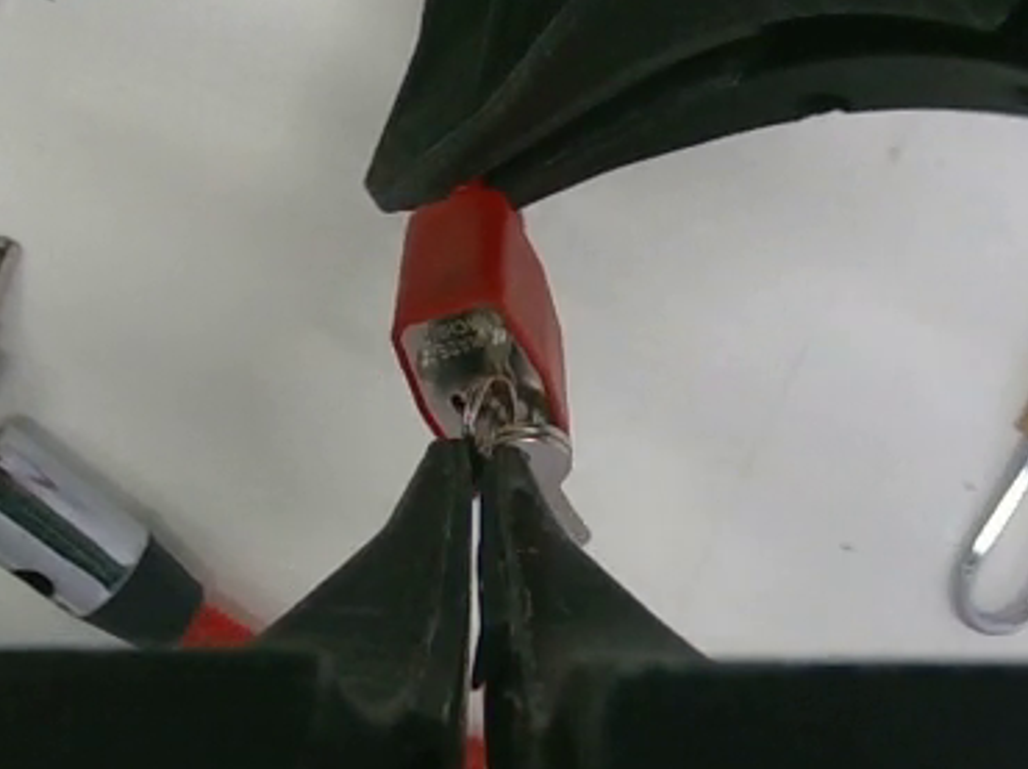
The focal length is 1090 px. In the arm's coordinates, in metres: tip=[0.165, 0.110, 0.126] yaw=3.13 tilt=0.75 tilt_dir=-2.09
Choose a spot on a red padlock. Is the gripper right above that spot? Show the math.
Red padlock: at (476, 312)
Going straight down, the gripper lands at: (266, 306)
Error right in the image ≈ 0.001 m
Error up in the image ≈ 0.022 m
Image right, in the arm's axes = (cos(yaw), sin(yaw)) = (cos(3.13), sin(3.13)) = (-1.000, 0.012)
Image up, in the arm's axes = (-sin(yaw), cos(yaw)) = (-0.012, -1.000)
Move = error right · image right + error up · image up = 0.001 · (-1.000, 0.012) + 0.022 · (-0.012, -1.000) = (-0.001, -0.022) m
Target = tip + move = (0.165, 0.110) + (-0.001, -0.022) = (0.164, 0.088) m
Distance to move = √((-0.001)² + (-0.022)²) = 0.022 m
Lined up (within 0.02 m)? 0.022 ≥ 0.02, so no
